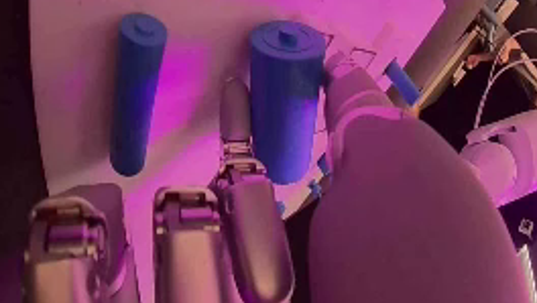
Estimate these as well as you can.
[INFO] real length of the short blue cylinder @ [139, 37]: 1.8 inches.
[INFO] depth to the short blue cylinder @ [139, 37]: 2.6 inches.
